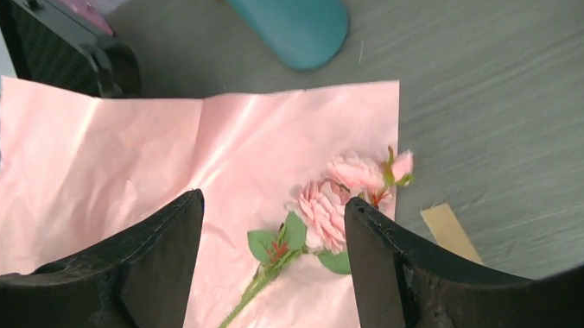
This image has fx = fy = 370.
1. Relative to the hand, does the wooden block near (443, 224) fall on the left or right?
right
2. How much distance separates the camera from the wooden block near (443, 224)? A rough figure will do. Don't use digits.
thirty-six centimetres
